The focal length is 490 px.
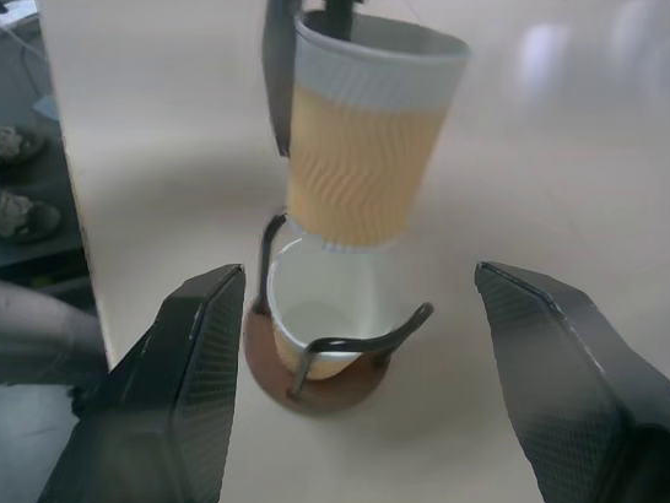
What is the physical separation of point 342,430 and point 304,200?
0.540 ft

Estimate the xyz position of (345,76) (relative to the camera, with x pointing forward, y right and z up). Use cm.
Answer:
(16.1, 0.3, 5.8)

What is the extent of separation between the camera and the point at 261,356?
1.030 ft

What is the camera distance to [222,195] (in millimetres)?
374

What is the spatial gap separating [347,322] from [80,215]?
213 mm

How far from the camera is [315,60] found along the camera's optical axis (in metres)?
0.163

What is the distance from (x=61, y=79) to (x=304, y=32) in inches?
13.61

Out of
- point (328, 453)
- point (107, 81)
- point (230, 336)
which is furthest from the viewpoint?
point (107, 81)

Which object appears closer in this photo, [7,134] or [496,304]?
[496,304]

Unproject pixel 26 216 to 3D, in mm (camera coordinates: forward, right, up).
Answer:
(1098, -721, 81)

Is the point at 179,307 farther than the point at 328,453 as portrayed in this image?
No

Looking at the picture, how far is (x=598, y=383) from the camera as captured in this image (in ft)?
0.213

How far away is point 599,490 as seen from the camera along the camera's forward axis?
65 millimetres

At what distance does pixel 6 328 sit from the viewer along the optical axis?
425mm

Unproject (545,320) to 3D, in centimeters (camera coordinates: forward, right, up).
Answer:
(7.7, 3.3, -1.1)

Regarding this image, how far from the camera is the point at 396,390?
0.319m

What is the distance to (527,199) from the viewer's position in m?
0.425

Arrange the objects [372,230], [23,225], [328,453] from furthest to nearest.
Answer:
[23,225], [328,453], [372,230]

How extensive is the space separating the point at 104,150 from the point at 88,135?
21mm

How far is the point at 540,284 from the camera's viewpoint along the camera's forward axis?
3.33 inches

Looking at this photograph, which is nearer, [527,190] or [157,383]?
[157,383]

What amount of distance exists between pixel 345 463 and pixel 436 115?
215mm
